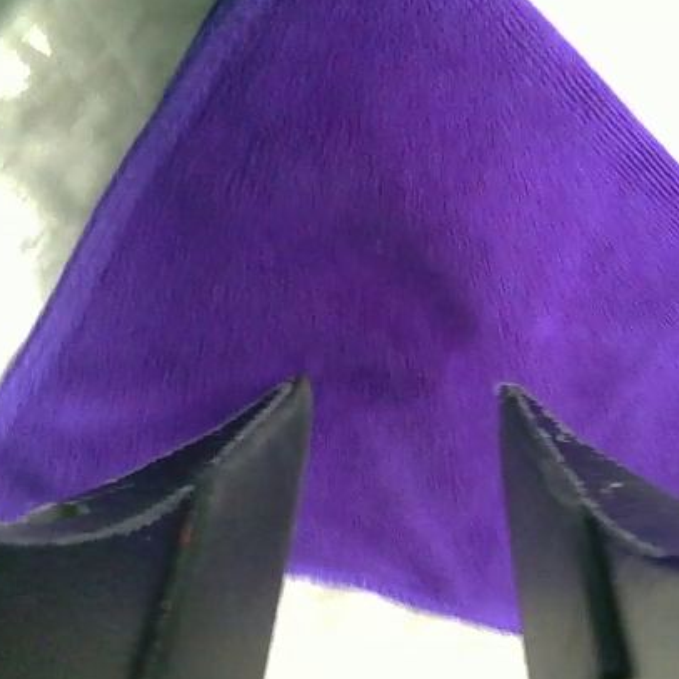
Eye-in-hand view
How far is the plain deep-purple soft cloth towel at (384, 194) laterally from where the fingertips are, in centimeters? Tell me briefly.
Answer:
About 0.4 cm to the left.
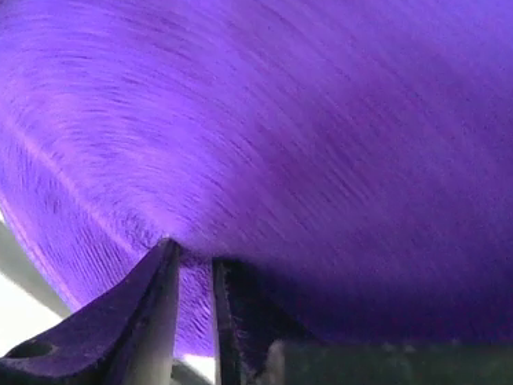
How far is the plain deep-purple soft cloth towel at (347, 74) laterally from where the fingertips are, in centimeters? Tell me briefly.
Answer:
About 2.7 cm to the right.
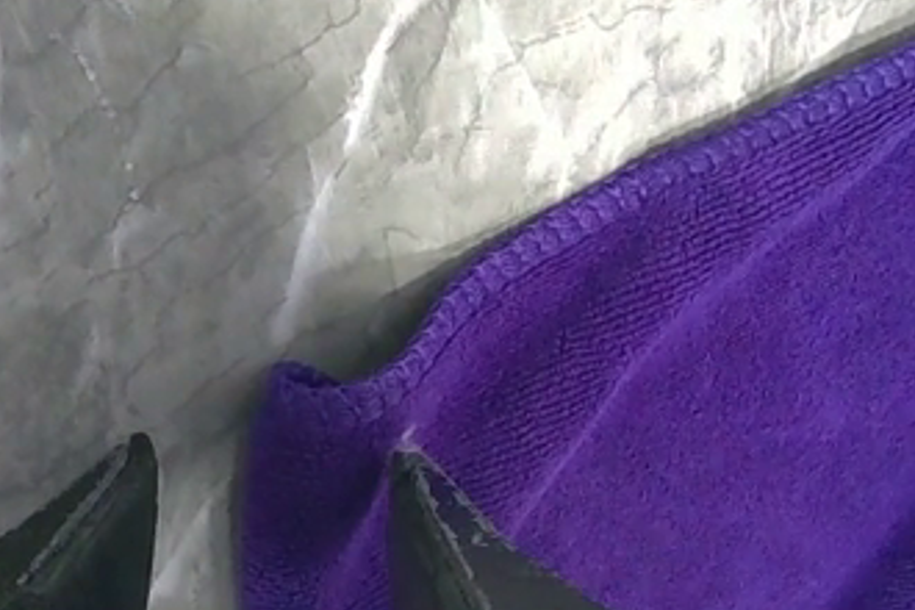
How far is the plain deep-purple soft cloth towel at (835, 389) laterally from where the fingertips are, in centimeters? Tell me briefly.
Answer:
About 10.7 cm to the right.
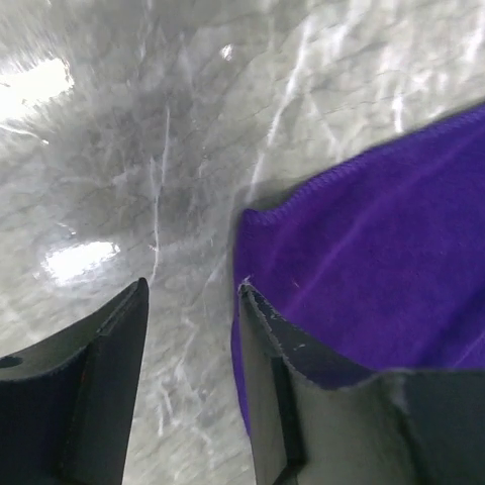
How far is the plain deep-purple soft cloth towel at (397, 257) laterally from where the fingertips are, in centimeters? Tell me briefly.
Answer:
About 11.3 cm to the right.
